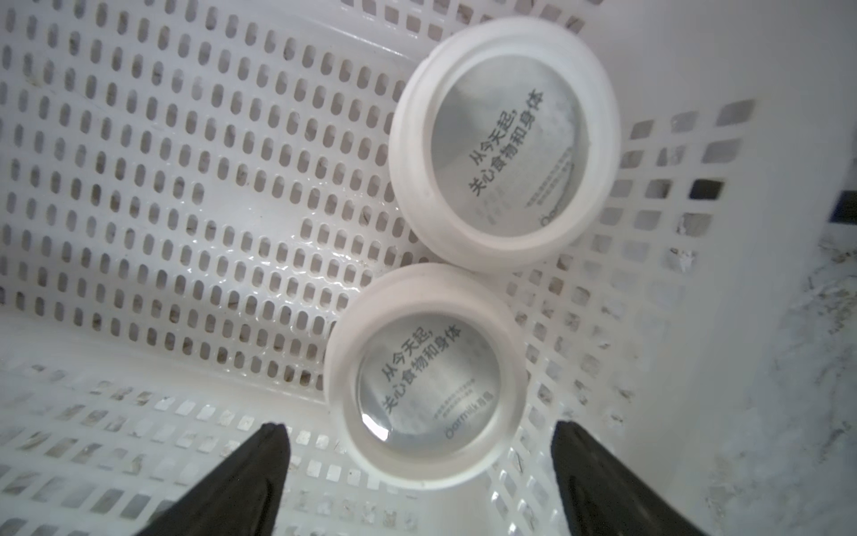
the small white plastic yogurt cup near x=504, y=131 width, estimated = 6.5 cm
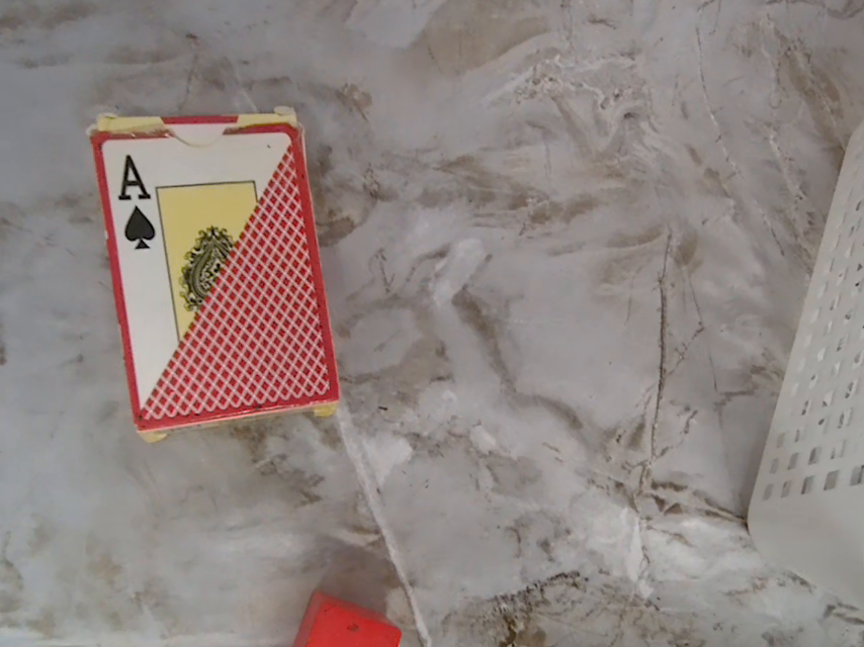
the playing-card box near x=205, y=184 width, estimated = 6.3 cm
